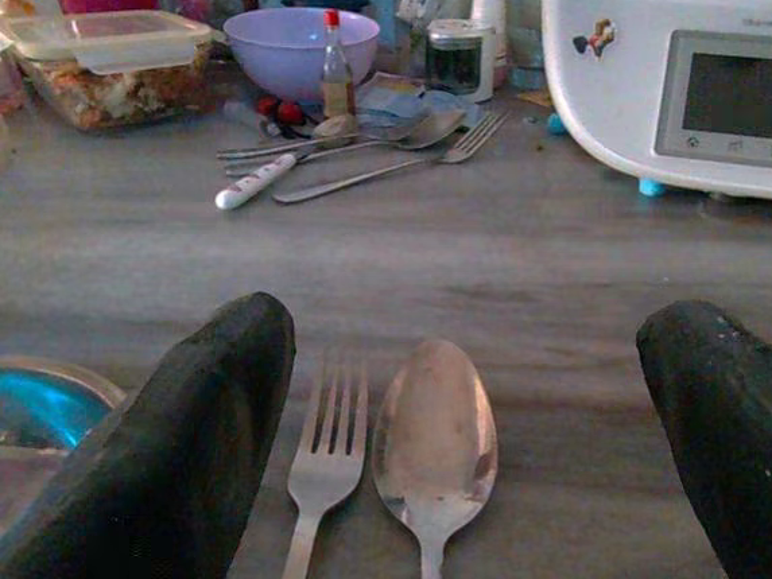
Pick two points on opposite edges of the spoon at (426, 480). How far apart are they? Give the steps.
True size: about 3.8 cm
Endpoints: (373, 480), (495, 480)
Size in pixels = 495 - 373 = 122 px
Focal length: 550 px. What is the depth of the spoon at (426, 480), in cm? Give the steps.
Distance = focal length * true size / size in pixels = 550 * 3.8 / 122 = 17.1 cm
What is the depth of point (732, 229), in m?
0.32
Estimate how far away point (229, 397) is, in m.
0.07
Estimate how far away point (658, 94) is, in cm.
33.3
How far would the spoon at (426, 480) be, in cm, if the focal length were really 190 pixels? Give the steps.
Distance = focal length * true size / size in pixels = 190 * 3.8 / 122 = 5.9 cm
